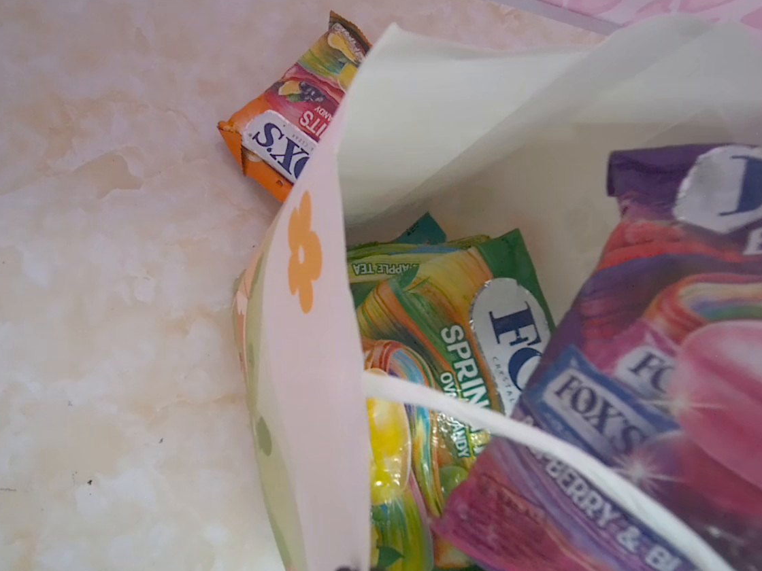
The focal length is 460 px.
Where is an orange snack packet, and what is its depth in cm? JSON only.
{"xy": [271, 134], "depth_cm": 32.5}
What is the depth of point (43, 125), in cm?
30.2
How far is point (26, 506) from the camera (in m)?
0.274
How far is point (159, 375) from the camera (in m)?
0.306
